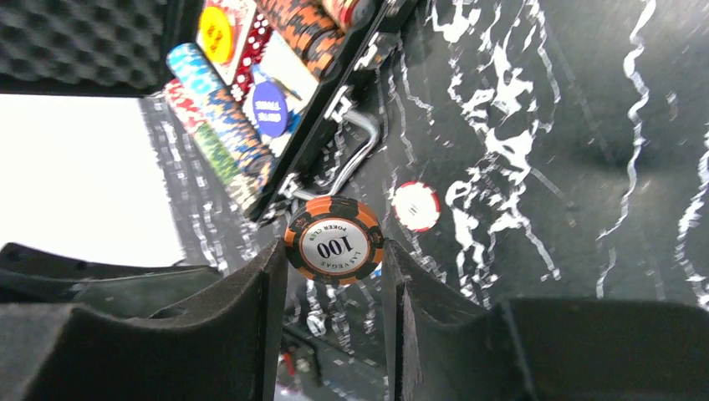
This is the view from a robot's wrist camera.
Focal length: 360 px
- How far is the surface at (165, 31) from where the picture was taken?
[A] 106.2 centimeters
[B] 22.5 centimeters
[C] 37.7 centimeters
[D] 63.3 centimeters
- [C]
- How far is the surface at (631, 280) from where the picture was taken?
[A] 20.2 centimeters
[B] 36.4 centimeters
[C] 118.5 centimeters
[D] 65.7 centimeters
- [A]
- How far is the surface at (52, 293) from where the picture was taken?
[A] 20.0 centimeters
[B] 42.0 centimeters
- [A]
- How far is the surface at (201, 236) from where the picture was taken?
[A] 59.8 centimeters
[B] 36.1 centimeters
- [A]
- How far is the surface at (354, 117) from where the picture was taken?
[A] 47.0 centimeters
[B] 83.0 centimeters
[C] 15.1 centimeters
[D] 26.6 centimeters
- [D]
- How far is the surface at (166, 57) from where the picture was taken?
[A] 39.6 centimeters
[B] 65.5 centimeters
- [A]
